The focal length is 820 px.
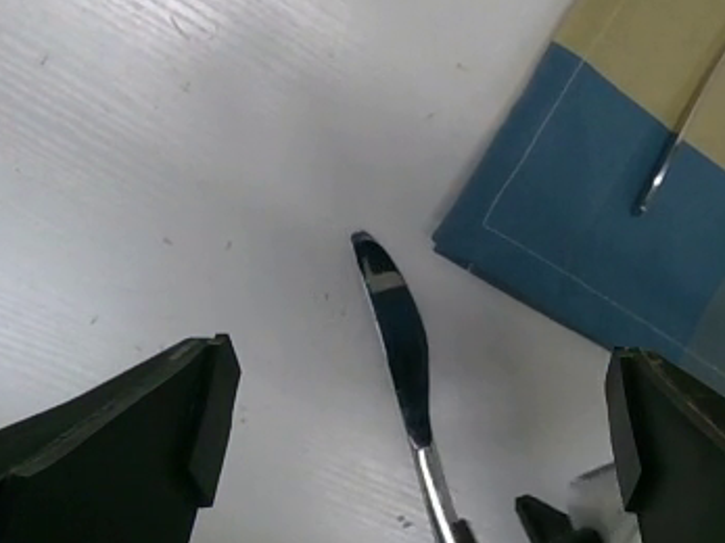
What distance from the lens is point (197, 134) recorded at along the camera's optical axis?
36.9 centimetres

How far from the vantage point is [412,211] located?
0.392 meters

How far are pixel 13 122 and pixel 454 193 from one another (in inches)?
7.64

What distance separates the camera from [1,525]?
84 millimetres

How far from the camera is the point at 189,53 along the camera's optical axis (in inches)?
14.17

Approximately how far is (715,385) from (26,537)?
42.0 centimetres

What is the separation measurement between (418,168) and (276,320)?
0.324 feet

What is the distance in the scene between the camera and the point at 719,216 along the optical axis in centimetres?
41.3

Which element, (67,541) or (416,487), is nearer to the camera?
(67,541)

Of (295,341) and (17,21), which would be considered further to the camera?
(295,341)

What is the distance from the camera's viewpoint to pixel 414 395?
41.5 cm

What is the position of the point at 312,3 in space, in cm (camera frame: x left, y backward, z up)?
(2.1, -36.1, 11.7)

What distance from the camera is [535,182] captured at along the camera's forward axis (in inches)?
15.44

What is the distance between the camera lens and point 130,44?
14.02 inches

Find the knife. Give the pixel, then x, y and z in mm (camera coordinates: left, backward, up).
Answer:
(393,339), at (-16, -405, -33)

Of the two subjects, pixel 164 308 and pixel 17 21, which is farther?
pixel 164 308

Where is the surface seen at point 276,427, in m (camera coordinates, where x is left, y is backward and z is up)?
(0.041, -0.411, -0.077)

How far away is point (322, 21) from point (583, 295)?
0.185m
